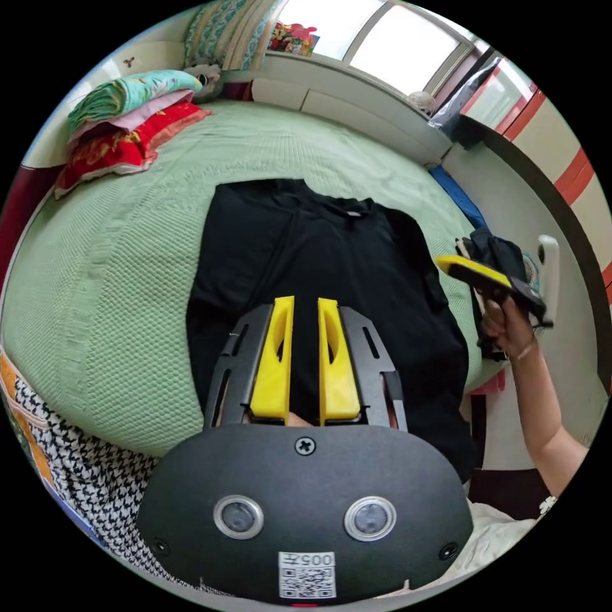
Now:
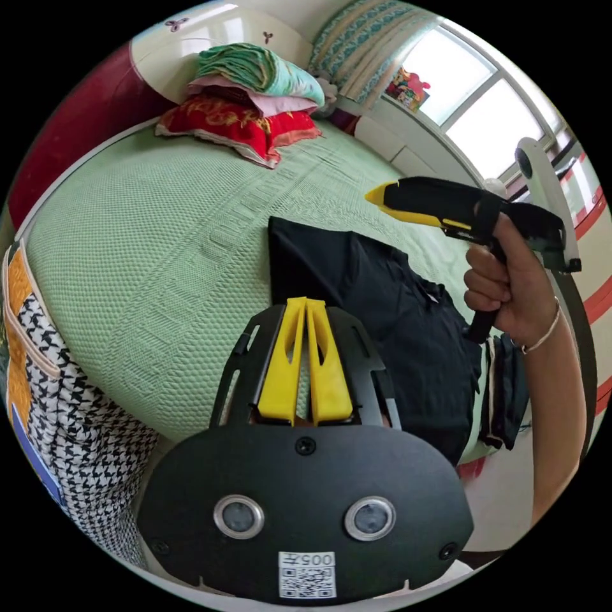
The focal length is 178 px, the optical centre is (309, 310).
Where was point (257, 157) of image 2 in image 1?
[133, 168]
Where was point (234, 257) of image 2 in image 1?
[108, 267]
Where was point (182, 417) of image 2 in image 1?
[109, 421]
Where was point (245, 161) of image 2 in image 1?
[124, 177]
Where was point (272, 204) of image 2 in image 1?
[139, 202]
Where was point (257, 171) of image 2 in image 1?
[132, 180]
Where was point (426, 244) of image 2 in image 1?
[342, 166]
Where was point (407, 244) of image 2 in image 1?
[311, 172]
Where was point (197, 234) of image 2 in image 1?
[84, 265]
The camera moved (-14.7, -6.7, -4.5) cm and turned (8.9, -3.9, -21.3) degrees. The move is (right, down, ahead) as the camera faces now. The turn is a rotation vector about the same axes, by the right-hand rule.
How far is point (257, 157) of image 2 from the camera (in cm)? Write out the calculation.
Match in image 1: (133, 168)
Lens distortion: too large to triangulate
Depth by eye ≈ 35.3 cm
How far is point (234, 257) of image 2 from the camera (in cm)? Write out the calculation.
Match in image 1: (108, 267)
Lens distortion: too large to triangulate
Depth by eye ≈ 23.9 cm
